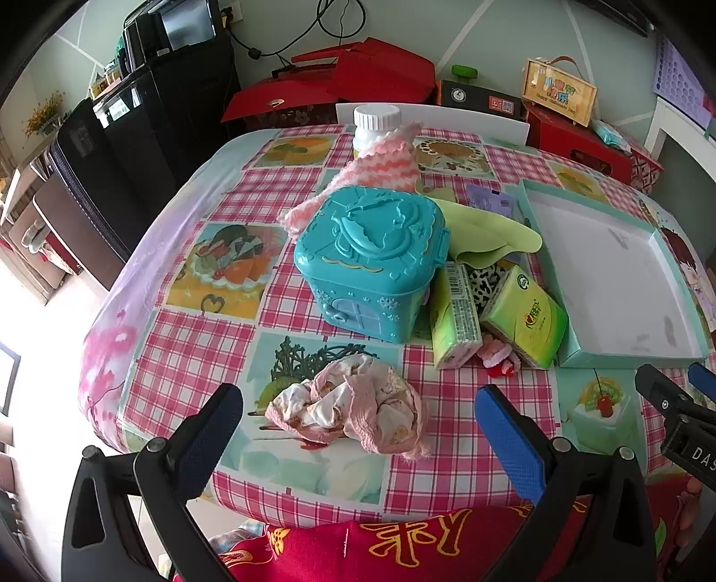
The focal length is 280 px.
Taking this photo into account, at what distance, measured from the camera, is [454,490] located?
136 mm

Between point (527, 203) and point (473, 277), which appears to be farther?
point (527, 203)

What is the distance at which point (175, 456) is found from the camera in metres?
0.057

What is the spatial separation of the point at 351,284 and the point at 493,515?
0.147m

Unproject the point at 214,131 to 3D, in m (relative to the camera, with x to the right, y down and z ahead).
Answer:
(-0.370, -0.459, 0.537)

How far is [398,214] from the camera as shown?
15.2 centimetres

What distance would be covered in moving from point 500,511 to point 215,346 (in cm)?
23.8

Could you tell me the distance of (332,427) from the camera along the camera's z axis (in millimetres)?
150

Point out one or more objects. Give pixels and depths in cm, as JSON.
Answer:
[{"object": "crumpled pink cloth", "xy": [353, 410], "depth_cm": 14.5}, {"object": "black-and-white patterned cloth", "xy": [485, 281], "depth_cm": 18.2}, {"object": "white-capped bottle", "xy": [376, 122], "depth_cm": 22.9}, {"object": "teal plastic box", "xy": [371, 255], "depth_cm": 13.8}, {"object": "green cloth", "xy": [487, 233], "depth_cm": 18.9}, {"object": "pink zigzag cloth", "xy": [362, 175], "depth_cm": 22.5}]

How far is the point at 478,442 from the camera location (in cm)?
15.3

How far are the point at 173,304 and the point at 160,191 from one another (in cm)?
64.1

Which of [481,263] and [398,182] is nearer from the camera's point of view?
[481,263]

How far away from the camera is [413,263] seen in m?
0.135

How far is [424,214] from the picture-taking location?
15.3 cm

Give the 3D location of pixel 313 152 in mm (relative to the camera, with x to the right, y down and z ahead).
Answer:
(-67, -240, 372)

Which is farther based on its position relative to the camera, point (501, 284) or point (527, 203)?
point (527, 203)

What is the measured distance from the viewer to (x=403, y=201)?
0.156 metres

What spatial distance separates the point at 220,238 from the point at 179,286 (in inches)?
2.81
